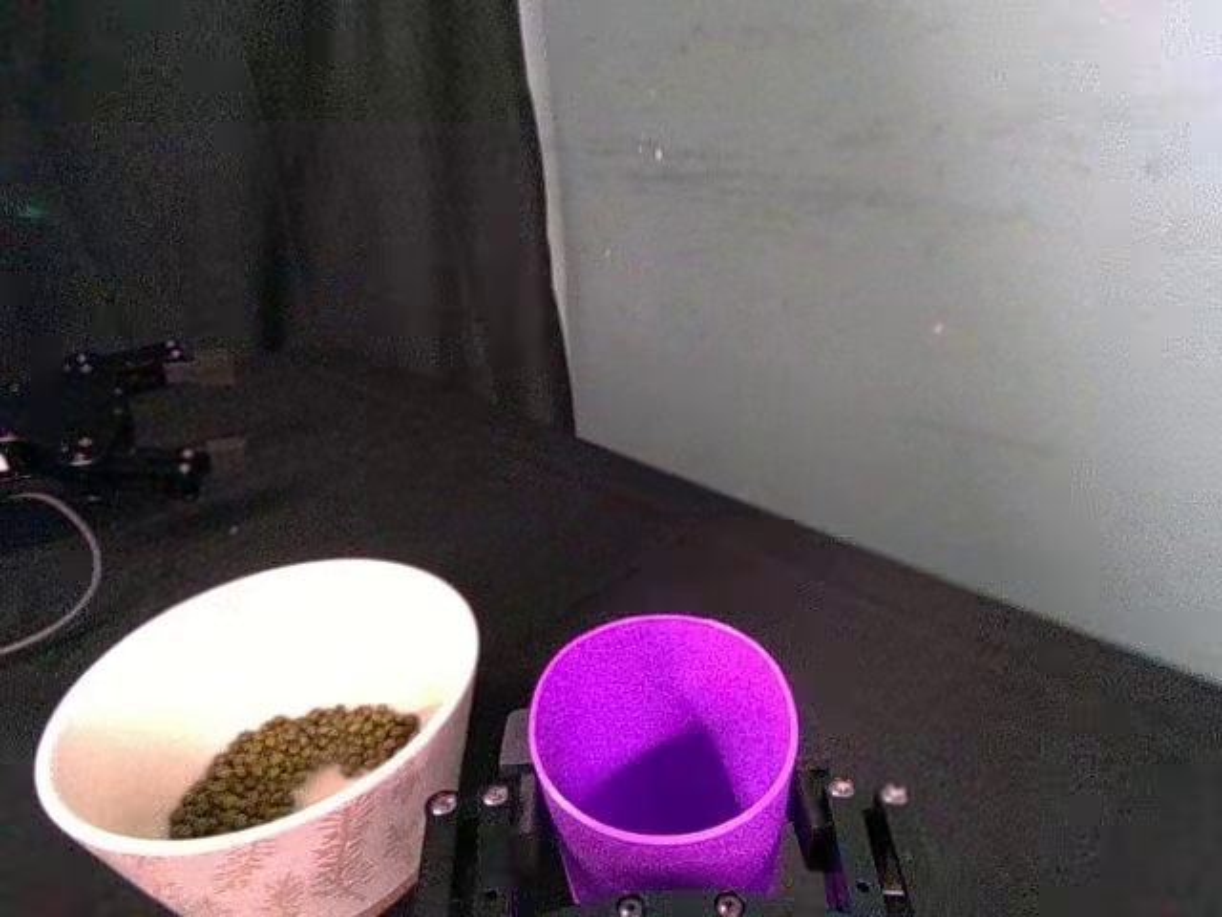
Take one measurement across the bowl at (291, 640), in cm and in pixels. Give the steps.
True size ≈ 12.7 cm
Edges: (42, 738), (464, 738)
Size in the image = 464 - 42 = 422 px
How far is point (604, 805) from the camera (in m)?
0.169
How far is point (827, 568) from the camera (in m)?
0.406
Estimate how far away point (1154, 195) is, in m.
0.512
